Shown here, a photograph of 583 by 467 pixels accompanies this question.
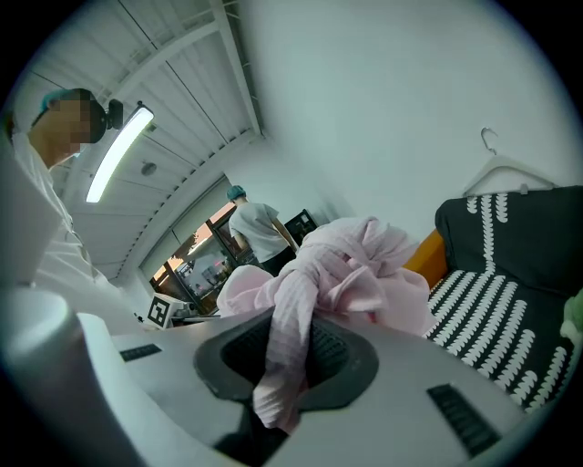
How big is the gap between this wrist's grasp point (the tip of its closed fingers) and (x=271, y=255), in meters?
1.07

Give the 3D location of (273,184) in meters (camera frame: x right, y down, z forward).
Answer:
(-0.287, -0.743, 1.961)

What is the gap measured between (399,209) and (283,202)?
1.51m

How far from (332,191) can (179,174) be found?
7.491ft

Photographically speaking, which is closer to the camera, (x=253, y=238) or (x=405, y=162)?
(x=405, y=162)

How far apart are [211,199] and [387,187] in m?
2.39

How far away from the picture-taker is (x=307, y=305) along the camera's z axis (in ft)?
0.30

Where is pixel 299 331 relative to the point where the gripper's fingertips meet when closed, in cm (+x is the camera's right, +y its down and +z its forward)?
(1.1, 1.3, -2.4)

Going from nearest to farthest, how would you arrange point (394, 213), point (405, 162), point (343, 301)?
point (343, 301) → point (405, 162) → point (394, 213)

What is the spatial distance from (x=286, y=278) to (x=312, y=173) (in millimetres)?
1656

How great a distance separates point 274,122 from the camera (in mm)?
1371

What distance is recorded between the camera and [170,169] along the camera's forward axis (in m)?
1.49

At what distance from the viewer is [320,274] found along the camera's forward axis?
10.5 centimetres

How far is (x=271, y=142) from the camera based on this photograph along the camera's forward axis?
6.172 feet

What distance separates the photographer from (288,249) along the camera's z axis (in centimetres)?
120.9

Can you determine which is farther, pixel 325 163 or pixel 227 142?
pixel 227 142

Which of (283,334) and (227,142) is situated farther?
(227,142)

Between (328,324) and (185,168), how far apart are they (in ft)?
8.47

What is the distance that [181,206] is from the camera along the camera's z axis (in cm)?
193.8

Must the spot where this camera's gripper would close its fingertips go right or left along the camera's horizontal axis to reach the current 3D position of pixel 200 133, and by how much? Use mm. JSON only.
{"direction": "left", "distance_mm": 1219}

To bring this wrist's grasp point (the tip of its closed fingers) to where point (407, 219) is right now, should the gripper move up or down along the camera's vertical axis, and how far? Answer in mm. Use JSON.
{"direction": "up", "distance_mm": 156}

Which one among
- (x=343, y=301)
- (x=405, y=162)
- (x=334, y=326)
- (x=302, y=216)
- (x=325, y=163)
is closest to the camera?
(x=334, y=326)

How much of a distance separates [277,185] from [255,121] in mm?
996

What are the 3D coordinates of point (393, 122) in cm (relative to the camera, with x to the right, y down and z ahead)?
(44.4, -49.8, 42.9)

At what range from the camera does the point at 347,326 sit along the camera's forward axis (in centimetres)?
7.0

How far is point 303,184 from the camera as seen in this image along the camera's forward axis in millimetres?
1915

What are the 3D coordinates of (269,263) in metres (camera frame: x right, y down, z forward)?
(-0.207, 0.245, 1.168)
